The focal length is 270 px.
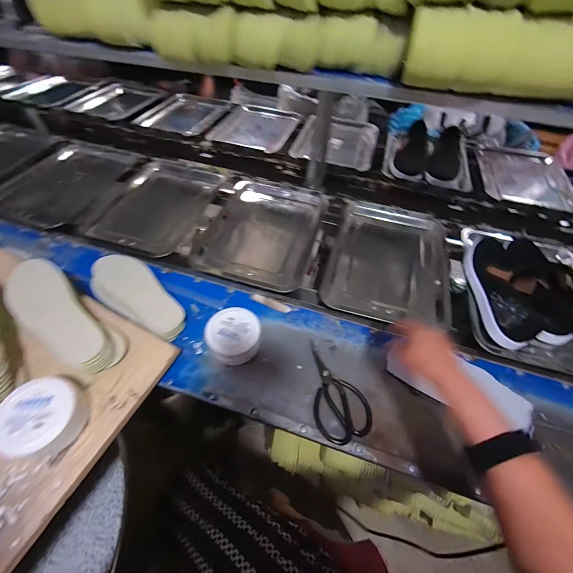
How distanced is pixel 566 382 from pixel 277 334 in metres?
0.585

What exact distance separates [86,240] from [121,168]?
28.1cm

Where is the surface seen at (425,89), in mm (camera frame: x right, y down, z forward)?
(212, -300, 419)

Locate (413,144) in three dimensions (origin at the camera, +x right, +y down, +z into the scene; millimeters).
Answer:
(439, -491, 949)

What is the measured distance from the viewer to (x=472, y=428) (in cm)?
30.7

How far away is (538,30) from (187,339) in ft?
2.347

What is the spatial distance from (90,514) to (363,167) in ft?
4.163

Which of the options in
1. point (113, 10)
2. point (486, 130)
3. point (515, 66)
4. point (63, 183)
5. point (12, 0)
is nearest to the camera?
point (515, 66)

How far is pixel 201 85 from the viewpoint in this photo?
1.885 meters

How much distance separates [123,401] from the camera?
1.486 feet

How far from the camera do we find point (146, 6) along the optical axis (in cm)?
42.6

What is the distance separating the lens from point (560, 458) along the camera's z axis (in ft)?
1.528

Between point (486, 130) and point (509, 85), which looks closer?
point (509, 85)

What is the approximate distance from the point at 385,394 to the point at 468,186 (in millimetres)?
723

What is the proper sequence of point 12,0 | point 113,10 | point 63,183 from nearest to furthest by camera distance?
point 113,10
point 12,0
point 63,183

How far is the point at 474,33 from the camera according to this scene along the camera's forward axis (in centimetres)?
35.9

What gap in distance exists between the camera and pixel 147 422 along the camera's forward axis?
85.7 cm

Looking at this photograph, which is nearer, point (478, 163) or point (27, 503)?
point (27, 503)

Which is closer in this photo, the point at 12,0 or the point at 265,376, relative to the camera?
the point at 265,376

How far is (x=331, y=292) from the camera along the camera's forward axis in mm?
604

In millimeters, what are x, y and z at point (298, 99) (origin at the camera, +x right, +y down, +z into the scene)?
(57, -897, 1317)

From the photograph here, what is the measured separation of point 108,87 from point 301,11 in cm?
130.6

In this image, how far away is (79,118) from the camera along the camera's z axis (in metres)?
1.011
